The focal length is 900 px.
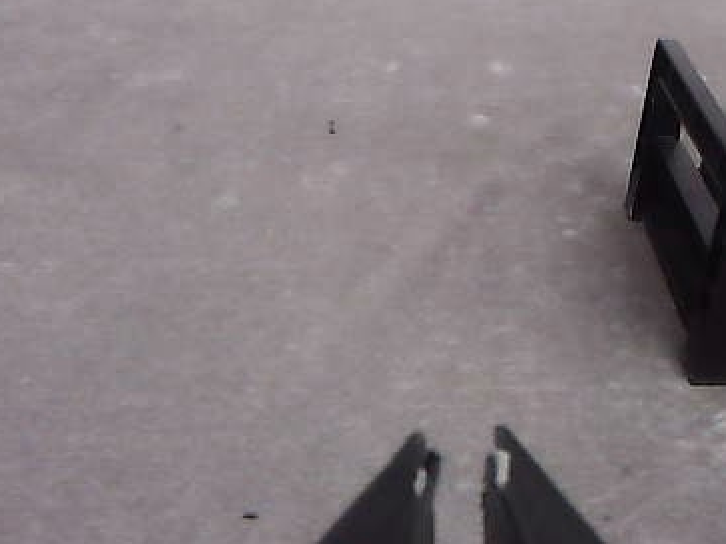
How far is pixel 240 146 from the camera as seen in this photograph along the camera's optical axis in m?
0.453

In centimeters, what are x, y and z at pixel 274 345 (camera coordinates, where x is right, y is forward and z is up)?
(-3.1, 32.5, -2.6)

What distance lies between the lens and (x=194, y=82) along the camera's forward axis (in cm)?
51.8

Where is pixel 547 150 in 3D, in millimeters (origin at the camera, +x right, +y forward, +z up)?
(92, 447, 61)

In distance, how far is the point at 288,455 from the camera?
11.08 inches

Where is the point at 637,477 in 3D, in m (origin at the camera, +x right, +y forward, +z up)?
(0.083, 0.269, -0.062)

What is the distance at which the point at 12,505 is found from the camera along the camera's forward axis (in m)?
0.270

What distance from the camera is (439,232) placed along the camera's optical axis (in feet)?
1.261

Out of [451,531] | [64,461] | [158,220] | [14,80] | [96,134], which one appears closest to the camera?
[451,531]

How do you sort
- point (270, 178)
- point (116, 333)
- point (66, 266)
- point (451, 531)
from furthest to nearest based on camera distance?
point (270, 178)
point (66, 266)
point (116, 333)
point (451, 531)

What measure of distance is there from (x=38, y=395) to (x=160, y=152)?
0.171m

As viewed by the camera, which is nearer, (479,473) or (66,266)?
(479,473)

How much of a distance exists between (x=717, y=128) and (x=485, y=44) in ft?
0.980

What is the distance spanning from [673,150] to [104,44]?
1.181 feet

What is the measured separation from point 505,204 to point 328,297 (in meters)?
0.103

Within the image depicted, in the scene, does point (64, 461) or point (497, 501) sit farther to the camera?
point (64, 461)

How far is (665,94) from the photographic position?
13.98 inches

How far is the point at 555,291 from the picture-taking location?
34.8 cm

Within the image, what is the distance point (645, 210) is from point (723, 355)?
10.4 centimetres

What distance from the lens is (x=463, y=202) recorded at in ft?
1.330

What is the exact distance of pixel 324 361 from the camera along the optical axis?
316 millimetres

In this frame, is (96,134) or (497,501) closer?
(497,501)

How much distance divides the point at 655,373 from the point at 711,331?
0.99 inches
